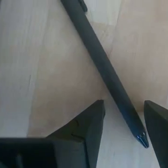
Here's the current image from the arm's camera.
Query: How should I move, left or right, to get my gripper in line with the black pen seen at (102, 60)?
Result: left
Query: For the hand to aim right at the black pen seen at (102, 60), up or down according to its camera?
Result: up
